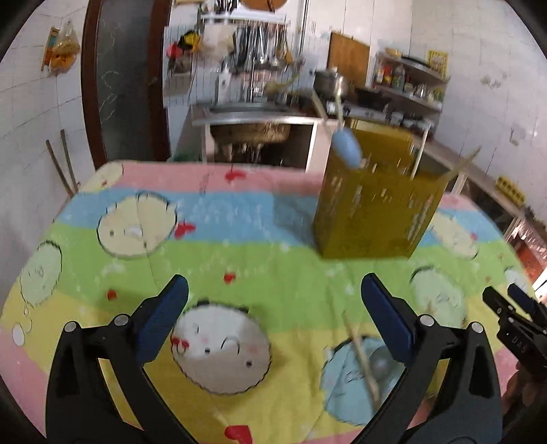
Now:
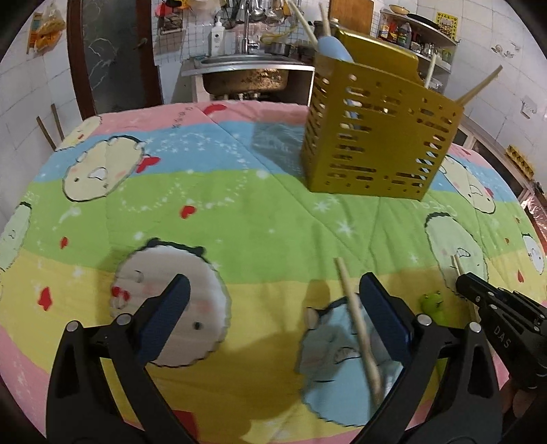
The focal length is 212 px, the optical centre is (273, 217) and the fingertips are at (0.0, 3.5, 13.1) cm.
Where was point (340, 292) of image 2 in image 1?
[347, 334]
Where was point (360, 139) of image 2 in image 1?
[363, 221]
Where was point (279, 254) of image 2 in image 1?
[303, 311]
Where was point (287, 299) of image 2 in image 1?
[310, 342]
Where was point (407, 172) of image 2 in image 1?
[398, 239]
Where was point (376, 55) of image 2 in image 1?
[378, 141]
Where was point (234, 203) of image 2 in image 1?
[266, 272]
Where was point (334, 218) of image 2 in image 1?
[341, 280]
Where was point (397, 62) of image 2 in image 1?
[394, 144]
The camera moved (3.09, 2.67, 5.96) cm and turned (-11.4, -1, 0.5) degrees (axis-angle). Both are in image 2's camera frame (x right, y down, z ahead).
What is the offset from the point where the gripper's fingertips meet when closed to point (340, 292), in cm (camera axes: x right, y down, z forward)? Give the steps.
Same point in image 1: (347, 334)
Lens distortion: too large to triangulate
Depth by eye ≈ 14.0 cm
Right of the camera ≈ 4.8 cm
Down from the camera ≈ 5.4 cm
Offset = (right, down, depth) - fingertips = (4.8, 5.4, 14.0) - (0.0, 3.5, 13.1) = (4.8, 1.9, 0.9) cm
Between the fingers? no
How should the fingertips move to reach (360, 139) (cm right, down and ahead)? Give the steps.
Same point in image 1: (363, 221)
Lens distortion: too large to triangulate
Depth by eye ≈ 16.5 cm
Right of the camera ≈ 7.6 cm
Down from the camera ≈ -6.8 cm
Offset = (right, down, depth) - fingertips = (7.6, -6.8, 16.5) - (0.0, 3.5, 13.1) = (7.6, -10.3, 3.4) cm
Between the fingers? no
